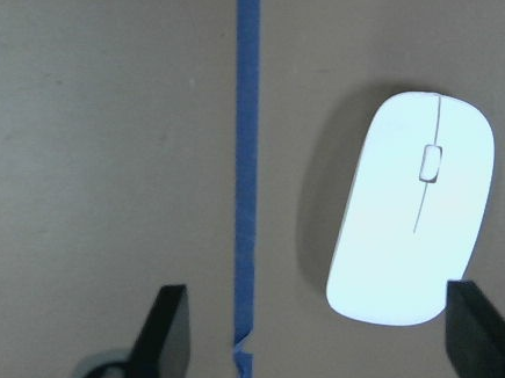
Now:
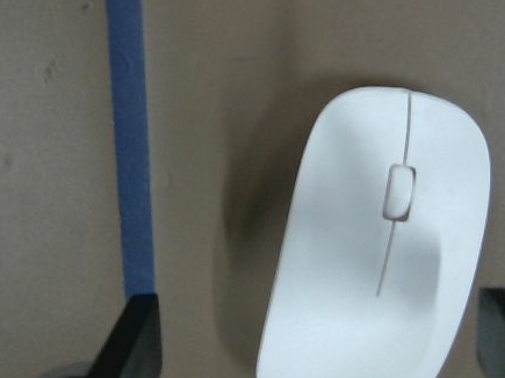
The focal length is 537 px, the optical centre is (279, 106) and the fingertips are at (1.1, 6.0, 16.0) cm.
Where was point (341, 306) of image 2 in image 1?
[389, 242]
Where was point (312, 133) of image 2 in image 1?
[374, 122]
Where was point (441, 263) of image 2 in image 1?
[456, 215]
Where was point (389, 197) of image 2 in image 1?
[424, 166]
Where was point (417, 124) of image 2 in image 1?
[444, 118]
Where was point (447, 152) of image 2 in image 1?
[465, 137]
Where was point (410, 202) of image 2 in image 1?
[438, 170]
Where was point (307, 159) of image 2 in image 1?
[369, 139]
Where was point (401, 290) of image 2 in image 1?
[430, 230]
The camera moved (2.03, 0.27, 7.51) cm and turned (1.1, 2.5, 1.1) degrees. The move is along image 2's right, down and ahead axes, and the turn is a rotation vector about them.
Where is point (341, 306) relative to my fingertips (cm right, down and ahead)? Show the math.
Match in image 1: (389, 242)
Lens distortion: small
Without the rotation = (389, 242) rotated by (-1.1, -2.5, -1.1) degrees = (368, 250)
Shift in y = 250 - 306 = -56 px
Pixels from centre = 250 - 106 = 144 px
Depth = (focal length * move down - pixels from centre * move ahead) / shift = (537 * 0.27 - 144 * 7.51) / (-56) = (144.99 - 1081.44) / (-56) = -936.45 / (-56) = 16.7 cm
Right of the camera = (x - centre x) * depth / focal length = (341 - 279) * 16.7 / 537 = 1.9 cm
Down from the camera = (y - centre y) * depth / focal length = (306 - 106) * 16.7 / 537 = 6.2 cm
Offset = (right, down, depth) - fingertips = (1.9, 6.2, 16.7) - (1.1, 6.0, 16.0) = (0.8, 0.2, 0.7) cm
Between the fingers? maybe
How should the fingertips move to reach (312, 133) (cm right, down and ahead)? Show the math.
Match in image 1: (374, 122)
Lens distortion: small
Without the rotation = (374, 122) rotated by (-1.1, -2.5, -1.1) degrees = (350, 131)
Shift in x = 350 - 312 = 38 px
Pixels from centre = 350 - 279 = 71 px
Depth = (focal length * move right - pixels from centre * move ahead) / shift = (537 * 2.03 - 71 * 7.51) / 38 = (1090.11 - 533.21) / 38 = 556.9 / 38 = 14.7 cm
Right of the camera = (x - centre x) * depth / focal length = (312 - 279) * 14.7 / 537 = 0.9 cm
Down from the camera = (y - centre y) * depth / focal length = (133 - 106) * 14.7 / 537 = 0.7 cm
Offset = (right, down, depth) - fingertips = (0.9, 0.7, 14.7) - (1.1, 6.0, 16.0) = (-0.2, -5.3, -1.3) cm
Between the fingers? no
